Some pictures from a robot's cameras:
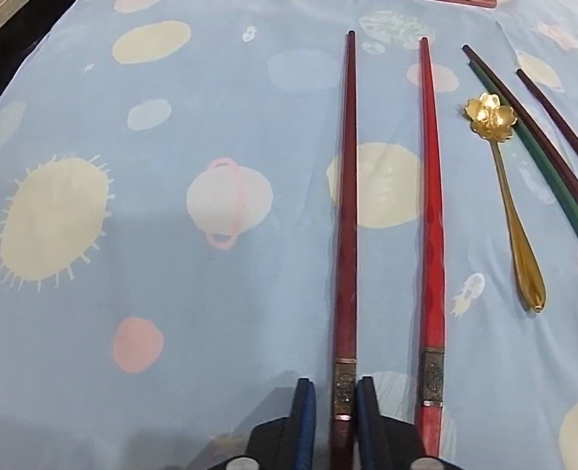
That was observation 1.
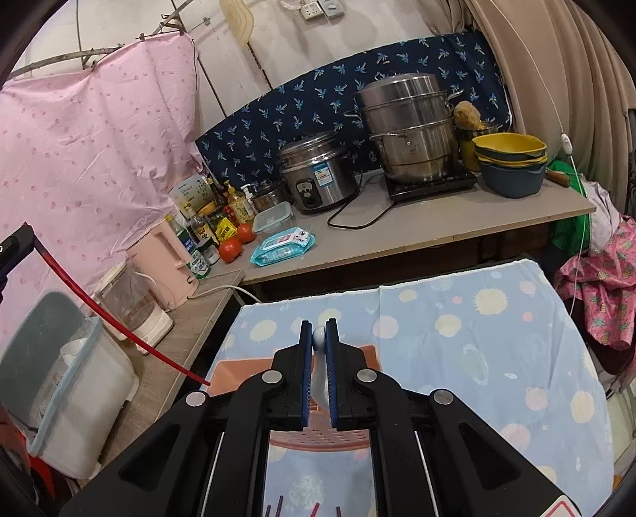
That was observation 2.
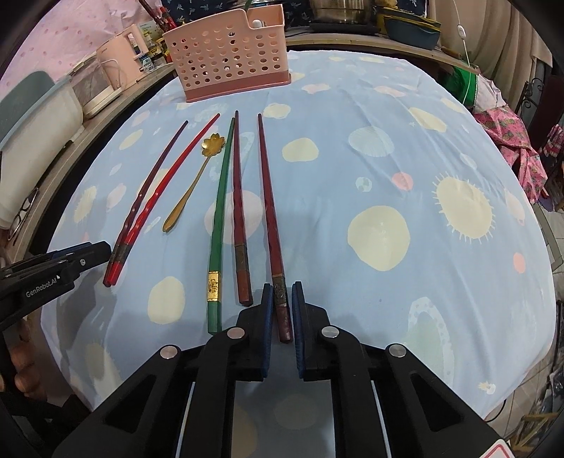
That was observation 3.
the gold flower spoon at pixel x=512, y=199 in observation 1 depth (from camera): 161 mm
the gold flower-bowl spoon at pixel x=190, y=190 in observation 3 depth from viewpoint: 181 mm
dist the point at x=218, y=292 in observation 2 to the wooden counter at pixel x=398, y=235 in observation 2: 487 mm
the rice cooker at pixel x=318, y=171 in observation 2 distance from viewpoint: 763 mm
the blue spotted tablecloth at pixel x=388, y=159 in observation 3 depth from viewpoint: 169 mm
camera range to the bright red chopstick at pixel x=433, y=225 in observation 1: 151 mm
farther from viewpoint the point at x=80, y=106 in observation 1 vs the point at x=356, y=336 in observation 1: the point at x=80, y=106 in observation 1
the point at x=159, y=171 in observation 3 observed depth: 208 mm
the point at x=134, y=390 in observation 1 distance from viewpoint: 121 mm
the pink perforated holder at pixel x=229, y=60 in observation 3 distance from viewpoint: 241 mm
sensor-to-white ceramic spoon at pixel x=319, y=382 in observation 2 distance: 114 mm
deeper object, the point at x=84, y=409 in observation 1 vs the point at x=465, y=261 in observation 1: the point at x=465, y=261 in observation 1
